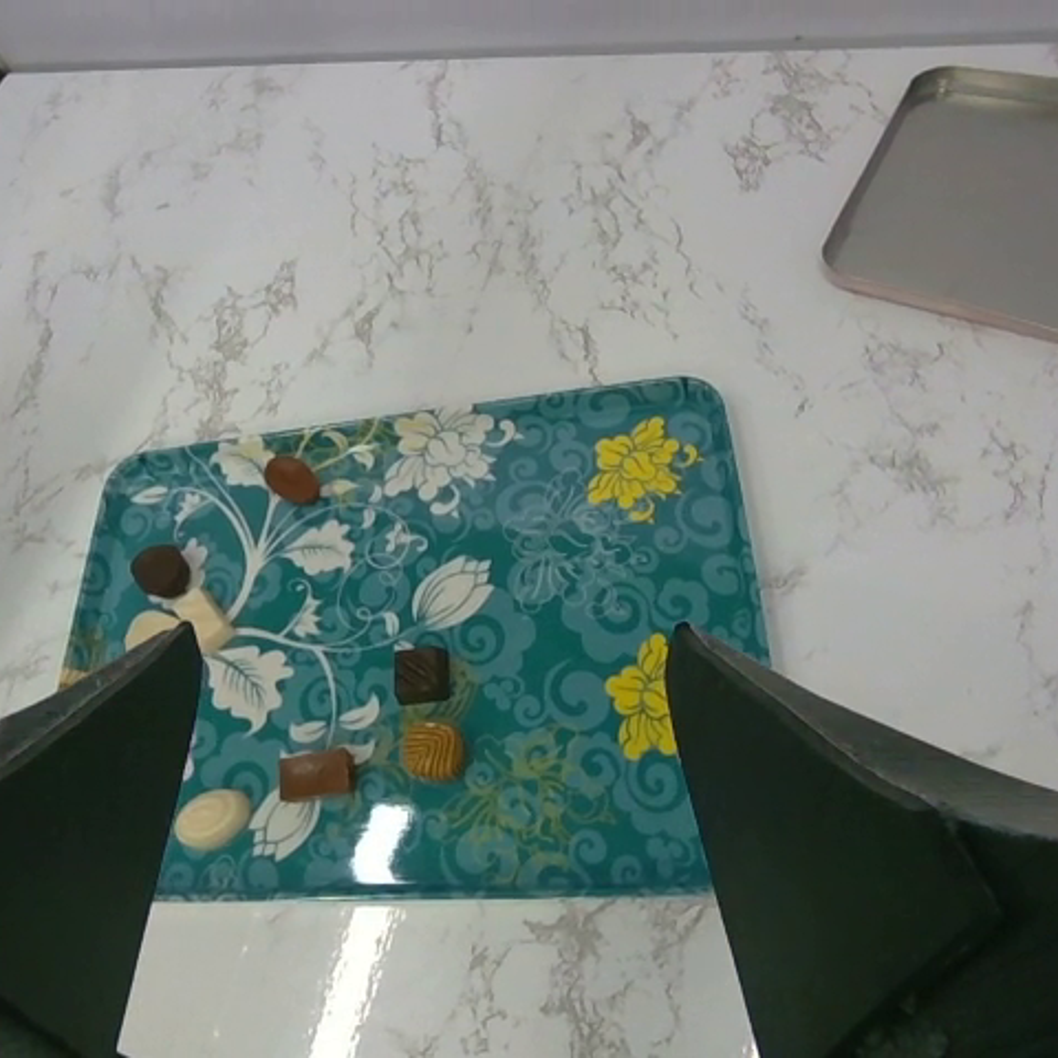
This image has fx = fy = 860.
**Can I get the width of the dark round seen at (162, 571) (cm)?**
approximately 3 centimeters

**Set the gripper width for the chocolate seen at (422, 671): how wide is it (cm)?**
approximately 3 centimeters

